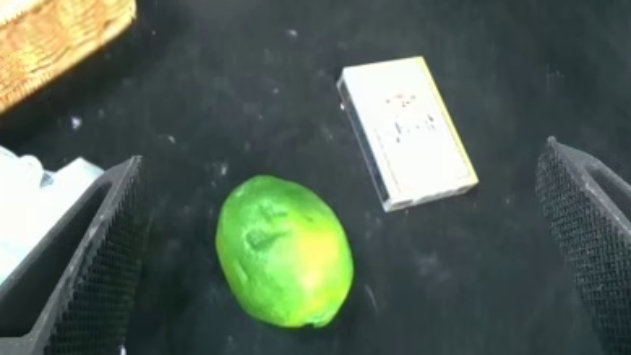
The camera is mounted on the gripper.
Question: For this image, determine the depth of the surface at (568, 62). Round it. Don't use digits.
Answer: Forty-three centimetres.

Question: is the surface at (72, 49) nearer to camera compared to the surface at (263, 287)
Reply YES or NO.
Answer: NO.

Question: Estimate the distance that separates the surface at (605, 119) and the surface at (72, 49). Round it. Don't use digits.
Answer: Thirty-nine centimetres.

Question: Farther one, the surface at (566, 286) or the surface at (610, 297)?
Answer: The surface at (566, 286).

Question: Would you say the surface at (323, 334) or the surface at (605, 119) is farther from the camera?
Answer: The surface at (605, 119).

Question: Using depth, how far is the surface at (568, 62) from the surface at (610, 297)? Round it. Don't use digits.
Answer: Thirty-eight centimetres.

